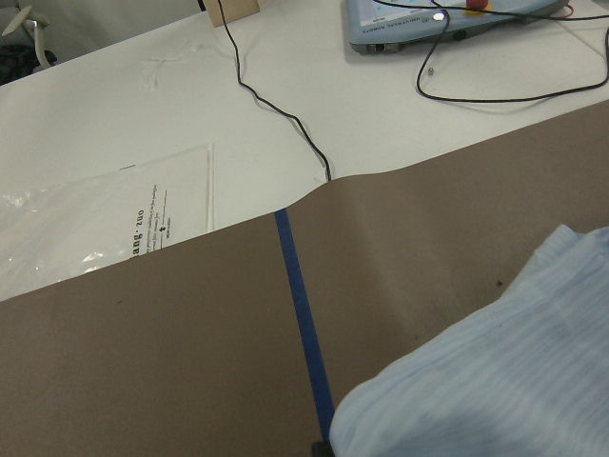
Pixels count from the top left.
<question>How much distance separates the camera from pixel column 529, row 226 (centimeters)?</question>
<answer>Roughly 28.9cm.</answer>
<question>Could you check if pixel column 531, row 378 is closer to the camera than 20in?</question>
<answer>Yes.</answer>
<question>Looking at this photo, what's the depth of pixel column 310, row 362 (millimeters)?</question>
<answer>Somewhere near 268mm.</answer>
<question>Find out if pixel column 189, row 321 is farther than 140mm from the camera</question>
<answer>Yes.</answer>
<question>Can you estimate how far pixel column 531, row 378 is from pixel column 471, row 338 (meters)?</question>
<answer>The distance is about 0.033m.</answer>
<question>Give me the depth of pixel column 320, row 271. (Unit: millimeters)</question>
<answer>It's 307mm away.</answer>
